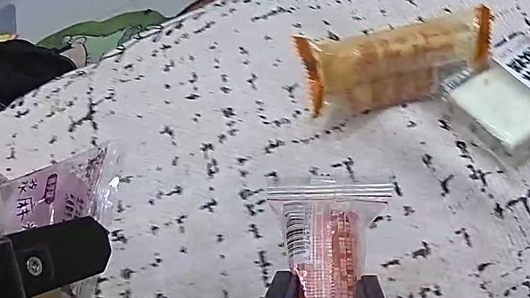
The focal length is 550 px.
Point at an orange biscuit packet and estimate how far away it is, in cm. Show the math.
Position in the image: (363, 66)
Edges: (392, 28), (405, 101)
Size in the image = sqrt((405 - 392)^2 + (101 - 28)^2) = 74 px
Physical size: about 4.0 cm
Distance from the camera = focal length * physical size / size in the image = 550 * 4.0 / 74 = 29.7 cm
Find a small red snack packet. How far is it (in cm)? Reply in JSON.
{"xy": [326, 218], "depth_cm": 14.4}
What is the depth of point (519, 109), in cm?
26.1
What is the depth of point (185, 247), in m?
0.292
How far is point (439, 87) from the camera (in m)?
0.284
